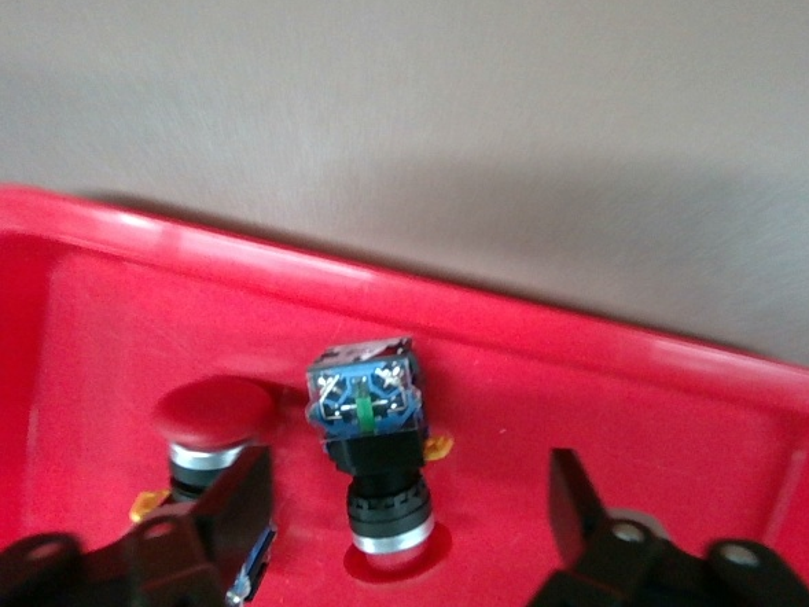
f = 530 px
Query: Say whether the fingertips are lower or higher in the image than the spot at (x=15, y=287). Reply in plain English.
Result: The fingertips are lower in the image.
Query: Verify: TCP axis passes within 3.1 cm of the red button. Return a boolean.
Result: False
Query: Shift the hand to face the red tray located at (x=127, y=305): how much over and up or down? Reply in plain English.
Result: Move the gripper 10.4 cm to the left and 5.2 cm up.
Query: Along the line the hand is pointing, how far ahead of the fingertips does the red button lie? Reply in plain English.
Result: It's 1.2 cm.
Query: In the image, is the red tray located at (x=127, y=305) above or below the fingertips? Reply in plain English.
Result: The red tray located at (x=127, y=305) appears above the fingertips in the image.
